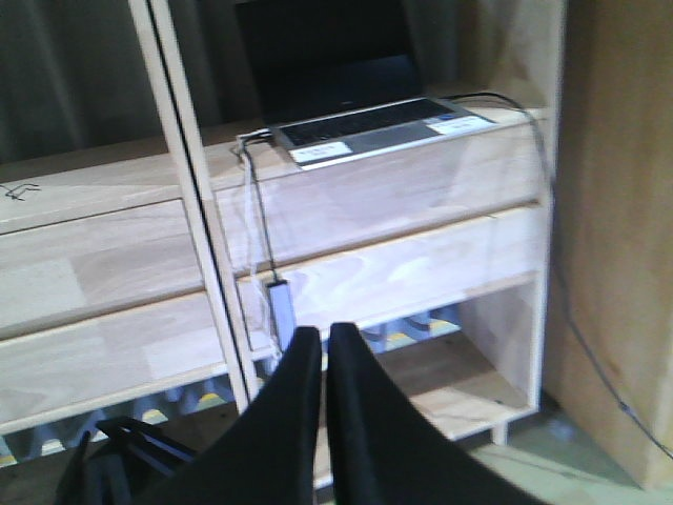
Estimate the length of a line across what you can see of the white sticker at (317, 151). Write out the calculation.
Physical size ≈ 8.2 cm
Edges: (292, 157), (347, 146)
Apparent size = √((347 − 292)² + (157 − 146)²) = 56 px
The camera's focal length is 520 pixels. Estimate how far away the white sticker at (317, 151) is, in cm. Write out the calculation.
Distance from the camera = focal length × physical size / apparent size = 520 × 8.2 / 56 = 76.1 cm
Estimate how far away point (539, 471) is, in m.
1.131
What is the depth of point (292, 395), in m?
0.086
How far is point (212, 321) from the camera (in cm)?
81.9
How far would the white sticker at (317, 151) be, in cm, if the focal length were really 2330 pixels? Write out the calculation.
Distance from the camera = focal length × physical size / apparent size = 2330 × 8.2 / 56 = 341.2 cm
